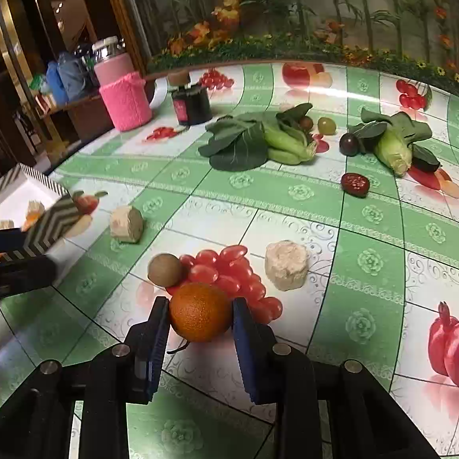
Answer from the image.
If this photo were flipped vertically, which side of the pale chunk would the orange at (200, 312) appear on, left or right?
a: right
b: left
b
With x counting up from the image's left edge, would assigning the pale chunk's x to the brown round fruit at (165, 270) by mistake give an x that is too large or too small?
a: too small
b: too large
b
